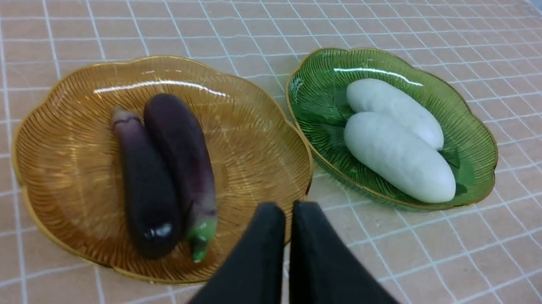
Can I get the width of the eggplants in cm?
About 3.8 cm.
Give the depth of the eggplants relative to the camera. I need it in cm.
It's 40.8 cm away.
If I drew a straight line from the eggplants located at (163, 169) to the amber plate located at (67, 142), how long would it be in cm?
Around 9.4 cm.
